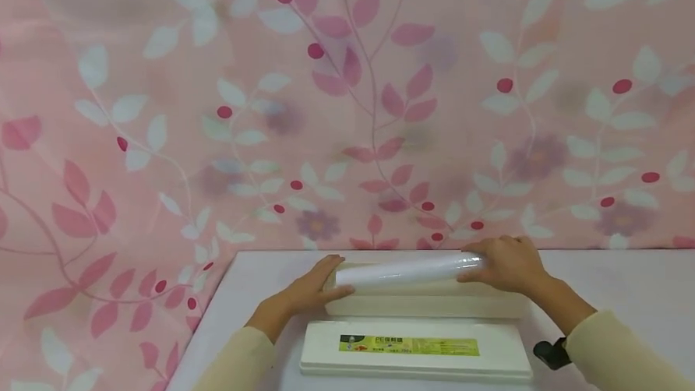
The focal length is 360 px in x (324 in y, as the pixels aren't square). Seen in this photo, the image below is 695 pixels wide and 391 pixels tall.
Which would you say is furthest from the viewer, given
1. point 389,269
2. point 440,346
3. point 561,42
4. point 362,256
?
point 362,256

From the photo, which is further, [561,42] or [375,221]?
[375,221]

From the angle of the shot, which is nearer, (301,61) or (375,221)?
(301,61)

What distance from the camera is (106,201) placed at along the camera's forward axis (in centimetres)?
44.5

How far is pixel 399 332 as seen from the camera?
1.933ft

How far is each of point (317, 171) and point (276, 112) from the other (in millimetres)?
143

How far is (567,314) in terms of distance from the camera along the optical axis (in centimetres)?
44.9

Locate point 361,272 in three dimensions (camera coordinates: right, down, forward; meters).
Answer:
(0.024, 0.151, 0.644)

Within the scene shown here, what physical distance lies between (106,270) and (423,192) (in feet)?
1.688

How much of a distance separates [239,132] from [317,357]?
0.431 metres

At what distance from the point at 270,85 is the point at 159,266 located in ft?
1.194

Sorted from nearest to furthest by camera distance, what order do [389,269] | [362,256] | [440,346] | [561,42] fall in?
[561,42]
[440,346]
[389,269]
[362,256]

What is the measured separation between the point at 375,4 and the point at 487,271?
445 millimetres

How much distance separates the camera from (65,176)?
0.392 meters

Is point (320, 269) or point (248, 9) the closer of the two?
point (248, 9)

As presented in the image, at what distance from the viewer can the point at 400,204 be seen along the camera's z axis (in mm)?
712

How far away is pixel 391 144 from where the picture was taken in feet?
2.060

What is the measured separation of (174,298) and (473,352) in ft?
1.628

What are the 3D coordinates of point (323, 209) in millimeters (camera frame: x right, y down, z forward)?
(-49, 30, 739)

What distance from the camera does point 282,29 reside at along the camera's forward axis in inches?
20.07

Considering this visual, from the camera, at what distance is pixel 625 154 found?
600mm

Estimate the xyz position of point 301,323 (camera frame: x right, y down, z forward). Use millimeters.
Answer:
(-86, 263, 681)

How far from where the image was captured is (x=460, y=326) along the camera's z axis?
0.585 meters
